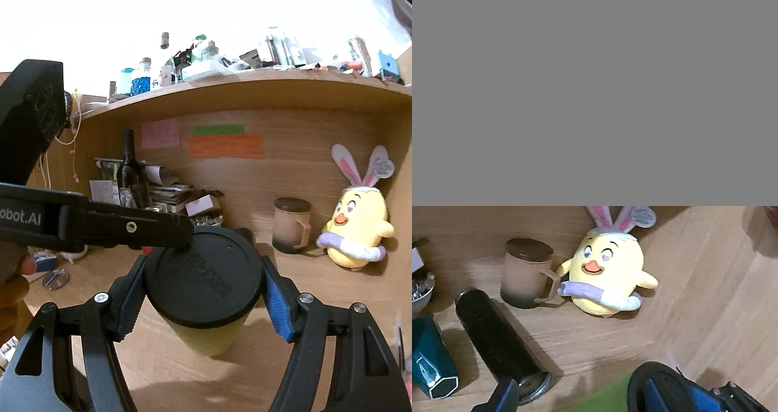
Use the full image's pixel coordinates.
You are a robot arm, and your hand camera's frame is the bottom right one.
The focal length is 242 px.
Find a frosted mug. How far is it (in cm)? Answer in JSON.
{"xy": [527, 273], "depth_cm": 41.3}
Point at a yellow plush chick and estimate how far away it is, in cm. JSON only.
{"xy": [610, 273], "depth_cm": 44.1}
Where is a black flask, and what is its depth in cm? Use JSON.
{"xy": [500, 341], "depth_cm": 29.9}
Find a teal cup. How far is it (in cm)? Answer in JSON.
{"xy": [425, 357], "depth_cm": 23.5}
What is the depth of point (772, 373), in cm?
29.0
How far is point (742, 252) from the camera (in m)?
0.320
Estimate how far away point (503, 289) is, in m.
0.449
